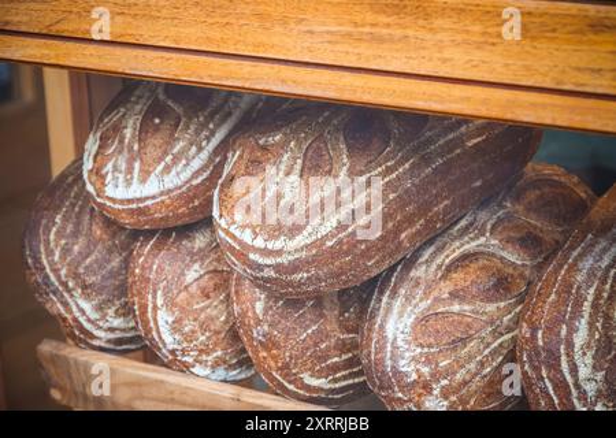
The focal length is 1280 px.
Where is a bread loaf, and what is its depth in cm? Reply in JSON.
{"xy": [364, 219], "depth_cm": 91.0}
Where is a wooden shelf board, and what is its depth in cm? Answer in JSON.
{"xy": [144, 386], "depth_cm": 106.3}
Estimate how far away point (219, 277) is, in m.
1.036
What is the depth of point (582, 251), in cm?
88.3
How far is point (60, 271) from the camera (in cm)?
108.1
